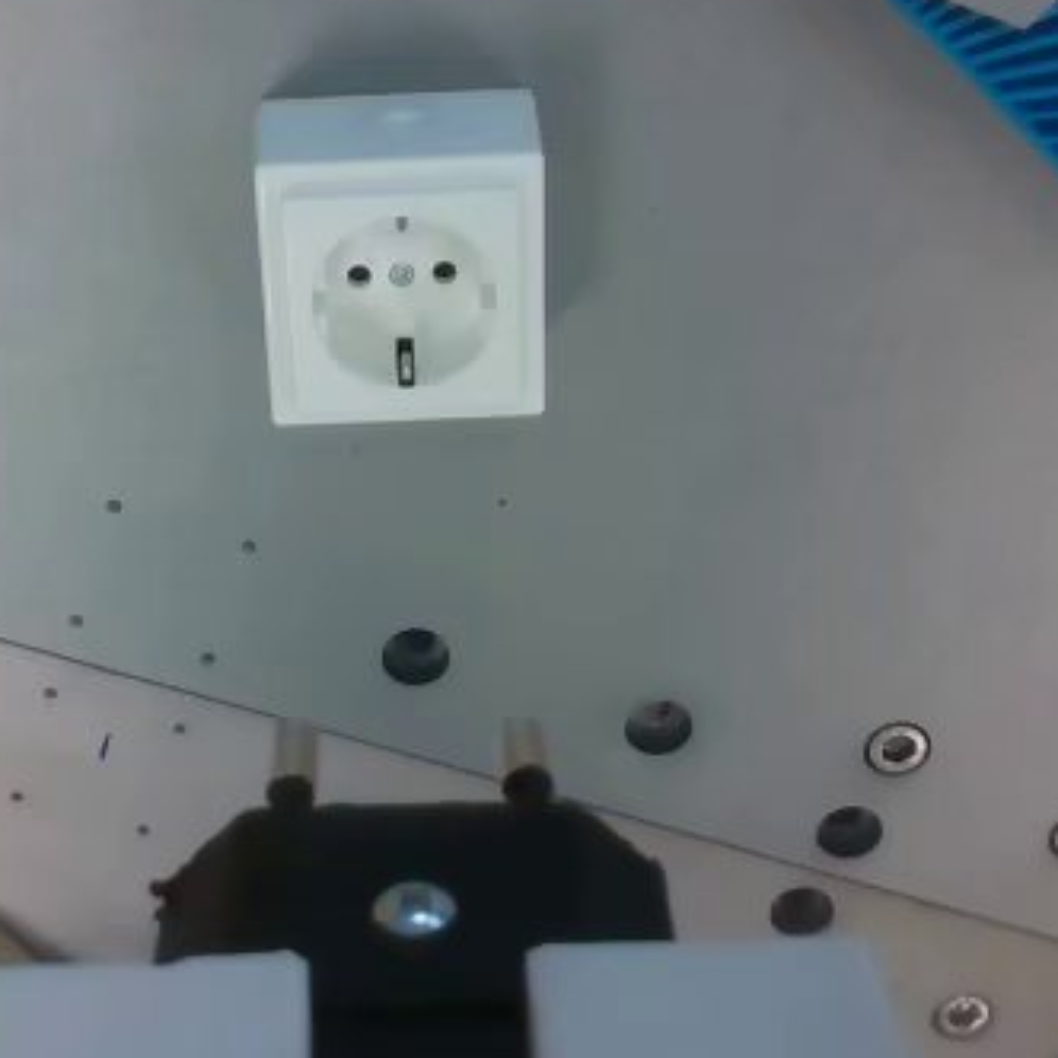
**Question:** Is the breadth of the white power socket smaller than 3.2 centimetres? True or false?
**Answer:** false

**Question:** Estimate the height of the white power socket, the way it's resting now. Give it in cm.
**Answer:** 4.9 centimetres

